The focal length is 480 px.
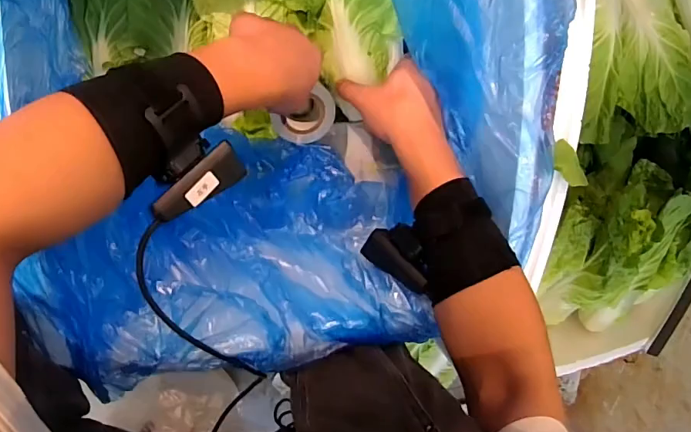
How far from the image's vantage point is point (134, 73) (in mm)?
264

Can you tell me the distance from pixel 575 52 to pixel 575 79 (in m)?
0.02

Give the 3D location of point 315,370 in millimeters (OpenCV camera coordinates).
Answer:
(-23, 141, 418)

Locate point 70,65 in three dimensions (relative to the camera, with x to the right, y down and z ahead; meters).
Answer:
(-0.253, -0.139, 0.371)

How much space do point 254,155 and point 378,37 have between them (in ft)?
0.60

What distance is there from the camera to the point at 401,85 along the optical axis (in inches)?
17.05

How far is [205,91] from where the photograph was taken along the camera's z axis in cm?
27.9

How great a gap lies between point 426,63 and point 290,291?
241mm

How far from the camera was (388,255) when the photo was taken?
1.391 feet

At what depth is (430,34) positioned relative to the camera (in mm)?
411

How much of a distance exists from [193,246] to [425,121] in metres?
0.23

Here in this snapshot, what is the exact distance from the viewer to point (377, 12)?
475 millimetres

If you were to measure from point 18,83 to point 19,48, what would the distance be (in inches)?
1.05

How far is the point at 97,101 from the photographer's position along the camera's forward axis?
0.788 feet

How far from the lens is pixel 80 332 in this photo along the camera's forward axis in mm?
308

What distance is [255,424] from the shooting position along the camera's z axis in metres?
0.65

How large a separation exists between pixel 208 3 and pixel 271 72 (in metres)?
0.21

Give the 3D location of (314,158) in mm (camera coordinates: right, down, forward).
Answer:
(-33, -60, 493)
